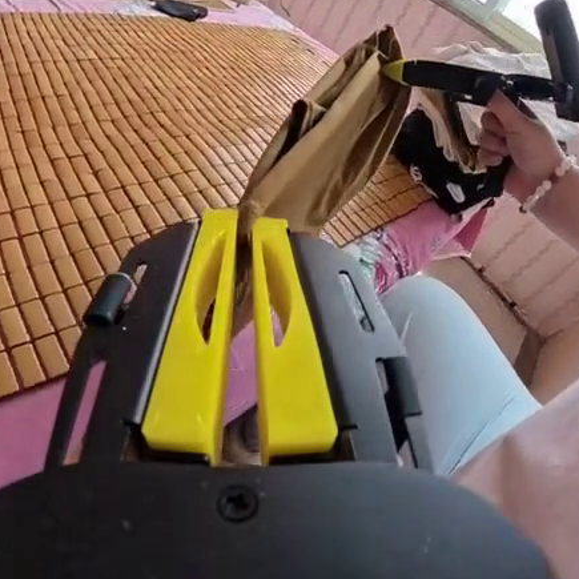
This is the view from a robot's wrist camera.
Operator: What is the distance between the camera and the spot at (309, 20)? Answer in inches.
Robot: Around 70.0 inches
Operator: The spot at (523, 261) and the spot at (9, 433): which is further from the camera?
Robot: The spot at (523, 261)
Operator: between the spot at (16, 132) and the spot at (407, 188) which is further from camera
Robot: The spot at (407, 188)
Operator: the depth at the spot at (381, 276)? Answer in inches.
Robot: Around 23.8 inches
